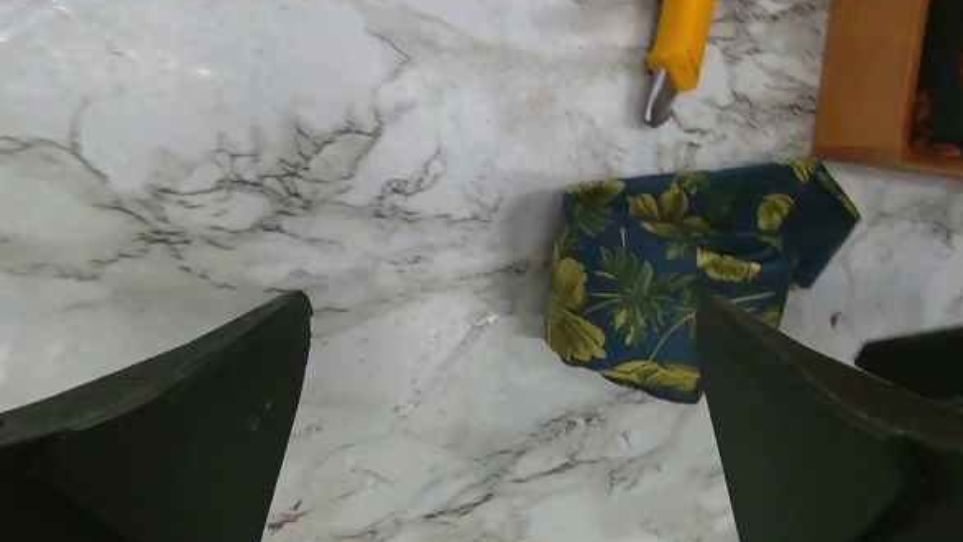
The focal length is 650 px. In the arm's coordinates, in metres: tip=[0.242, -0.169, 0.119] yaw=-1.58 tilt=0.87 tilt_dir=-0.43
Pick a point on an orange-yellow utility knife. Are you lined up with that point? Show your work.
Orange-yellow utility knife: at (684, 13)
Going straight down, the gripper lands at: (392, 251)
Gap right in the image ≈ 0.117 m
Gap up in the image ≈ 0.094 m
Image right, in the arm's axes = (cos(yaw), sin(yaw)) = (cos(-1.58), sin(-1.58)) = (-0.009, -1.000)
Image up, in the arm's axes = (-sin(yaw), cos(yaw)) = (1.000, -0.009)
Move = gap right * image right + gap up * image up = 0.117 * (-0.009, -1.000) + 0.094 * (1.000, -0.009) = (0.093, -0.118) m
Target = tip + move = (0.242, -0.169) + (0.093, -0.118) = (0.335, -0.287) m
Distance to move = sqrt(0.093^2 + (-0.118)^2) = 0.150 m
Lined up (within 0.02 m)? 0.150 >= 0.02, so no
